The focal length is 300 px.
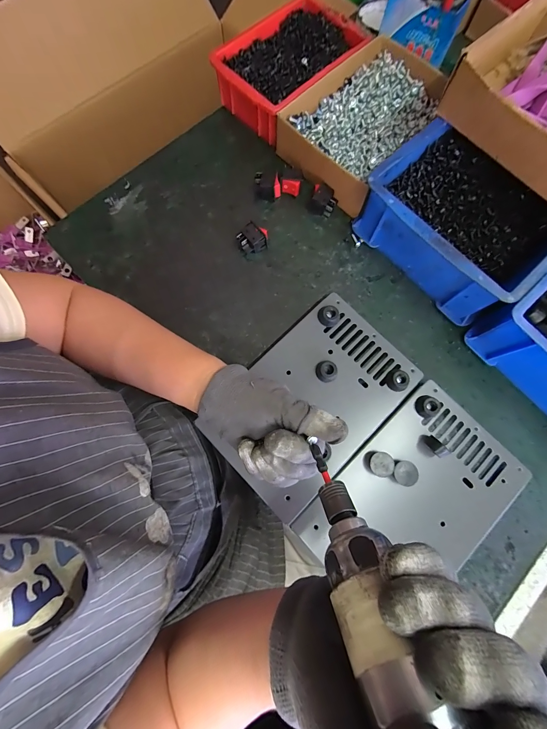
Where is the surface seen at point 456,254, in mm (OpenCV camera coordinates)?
(193, -116, 311)

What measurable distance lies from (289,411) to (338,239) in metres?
0.284

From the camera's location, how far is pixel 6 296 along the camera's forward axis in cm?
22.3

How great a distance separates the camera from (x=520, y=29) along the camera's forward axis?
1.113ft

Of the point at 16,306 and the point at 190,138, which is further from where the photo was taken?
the point at 190,138

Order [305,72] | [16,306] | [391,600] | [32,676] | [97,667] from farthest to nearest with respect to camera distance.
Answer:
[305,72] > [16,306] > [97,667] > [32,676] > [391,600]

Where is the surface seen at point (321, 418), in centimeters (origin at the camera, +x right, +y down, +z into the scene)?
(3.6, 4.0, 22.1)

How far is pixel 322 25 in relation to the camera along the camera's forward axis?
415 millimetres

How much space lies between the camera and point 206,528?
0.363 metres

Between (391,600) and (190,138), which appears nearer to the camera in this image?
(391,600)

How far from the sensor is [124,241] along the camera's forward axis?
15.42 inches

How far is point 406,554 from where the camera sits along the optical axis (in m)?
0.130

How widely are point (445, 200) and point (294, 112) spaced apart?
9.07 inches

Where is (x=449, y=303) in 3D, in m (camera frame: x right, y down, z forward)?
(0.215, -0.075, 0.362)

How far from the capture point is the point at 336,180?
386 mm

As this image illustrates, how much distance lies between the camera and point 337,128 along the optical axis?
415 millimetres

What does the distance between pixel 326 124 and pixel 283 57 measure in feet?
0.369

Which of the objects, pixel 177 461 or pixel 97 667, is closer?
pixel 97 667

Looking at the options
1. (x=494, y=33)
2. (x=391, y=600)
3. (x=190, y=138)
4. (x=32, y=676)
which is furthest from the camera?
(x=190, y=138)

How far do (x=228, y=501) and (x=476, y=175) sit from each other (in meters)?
0.542

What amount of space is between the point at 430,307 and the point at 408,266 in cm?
6.1

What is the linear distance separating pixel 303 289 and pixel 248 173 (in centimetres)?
19.4

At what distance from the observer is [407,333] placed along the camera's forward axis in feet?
1.234
